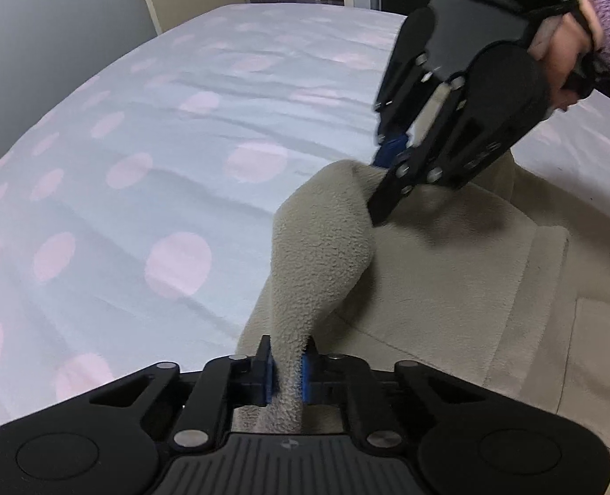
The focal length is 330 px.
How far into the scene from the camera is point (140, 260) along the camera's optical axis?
27.5 cm

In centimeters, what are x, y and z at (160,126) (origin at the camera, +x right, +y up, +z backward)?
(-19.8, 16.9, -40.3)

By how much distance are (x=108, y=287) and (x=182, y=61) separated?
0.50 meters

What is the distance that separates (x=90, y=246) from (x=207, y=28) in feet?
2.21

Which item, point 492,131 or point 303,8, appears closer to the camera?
point 492,131

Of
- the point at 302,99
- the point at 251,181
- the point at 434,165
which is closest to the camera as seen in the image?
the point at 434,165

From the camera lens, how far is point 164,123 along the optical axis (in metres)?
0.41

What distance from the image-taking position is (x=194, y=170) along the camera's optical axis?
0.34m

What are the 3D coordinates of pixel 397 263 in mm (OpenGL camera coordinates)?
(61, -10, -212)

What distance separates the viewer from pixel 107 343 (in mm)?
230

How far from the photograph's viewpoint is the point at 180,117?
40.8 cm

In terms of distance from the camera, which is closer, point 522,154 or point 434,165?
point 434,165

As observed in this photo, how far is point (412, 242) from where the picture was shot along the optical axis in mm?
218

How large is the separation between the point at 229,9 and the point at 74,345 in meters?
0.99

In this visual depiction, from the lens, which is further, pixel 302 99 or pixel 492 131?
pixel 302 99

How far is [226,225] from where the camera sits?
289mm

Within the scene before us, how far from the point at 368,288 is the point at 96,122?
525 mm

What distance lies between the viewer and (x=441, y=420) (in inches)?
2.49

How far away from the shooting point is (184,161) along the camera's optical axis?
34.9 centimetres

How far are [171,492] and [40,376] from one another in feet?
0.94

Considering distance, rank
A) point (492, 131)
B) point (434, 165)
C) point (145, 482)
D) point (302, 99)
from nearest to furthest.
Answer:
point (145, 482)
point (492, 131)
point (434, 165)
point (302, 99)

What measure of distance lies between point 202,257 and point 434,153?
19.8 cm

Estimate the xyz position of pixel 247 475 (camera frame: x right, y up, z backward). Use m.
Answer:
(-0.010, -0.042, -0.050)
